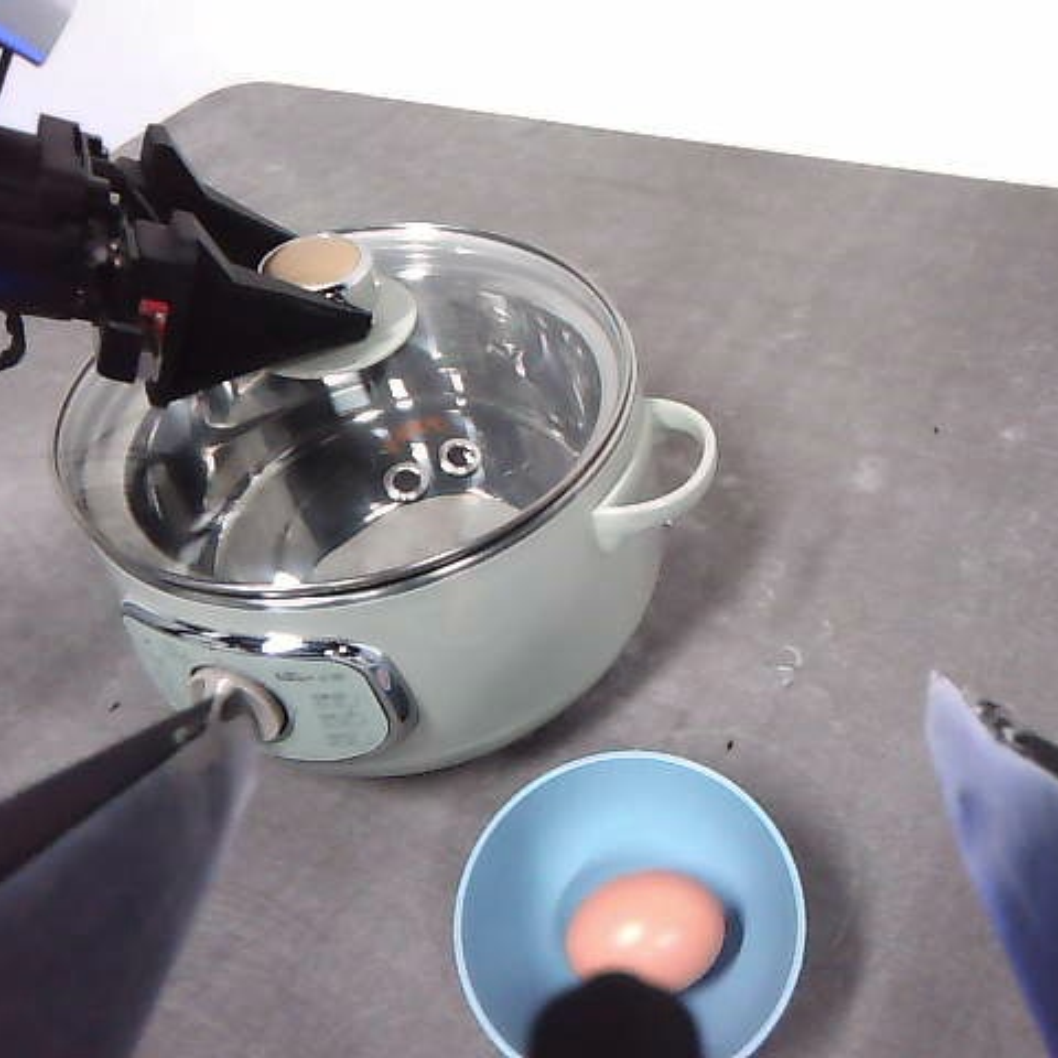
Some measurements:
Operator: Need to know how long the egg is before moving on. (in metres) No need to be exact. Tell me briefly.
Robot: The overall length of the egg works out to 0.05m.
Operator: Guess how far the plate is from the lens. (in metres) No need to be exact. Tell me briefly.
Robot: Looking through the camera, the plate is about 0.37m away.
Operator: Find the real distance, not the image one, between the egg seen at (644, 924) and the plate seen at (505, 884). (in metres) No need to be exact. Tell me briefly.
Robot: From the egg to the plate it is 0.05m.
